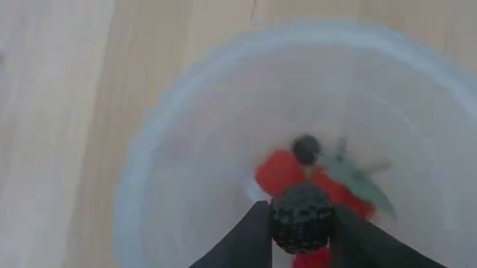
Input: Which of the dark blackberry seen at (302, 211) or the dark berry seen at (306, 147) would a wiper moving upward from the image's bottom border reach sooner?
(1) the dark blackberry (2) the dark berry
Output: 1
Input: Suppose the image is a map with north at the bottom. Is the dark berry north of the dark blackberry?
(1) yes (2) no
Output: 2
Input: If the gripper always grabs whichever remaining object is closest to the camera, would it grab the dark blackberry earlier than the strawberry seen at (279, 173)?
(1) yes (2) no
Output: 1
